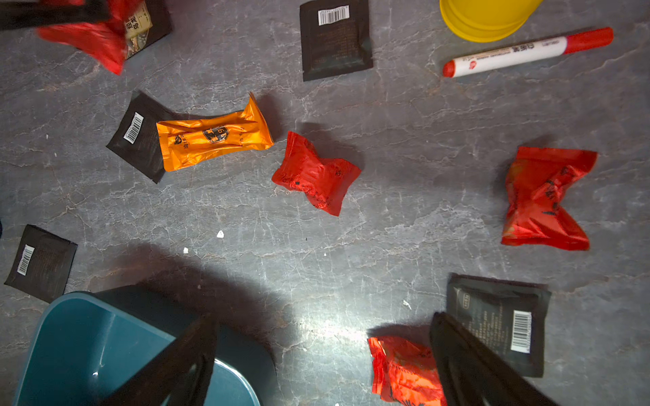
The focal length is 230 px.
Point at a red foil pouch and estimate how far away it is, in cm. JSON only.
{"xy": [545, 171], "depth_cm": 20.0}
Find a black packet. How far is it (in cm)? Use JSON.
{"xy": [491, 305], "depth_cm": 22.3}
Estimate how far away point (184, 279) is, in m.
0.278
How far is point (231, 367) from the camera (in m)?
0.198
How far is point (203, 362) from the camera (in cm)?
8.7
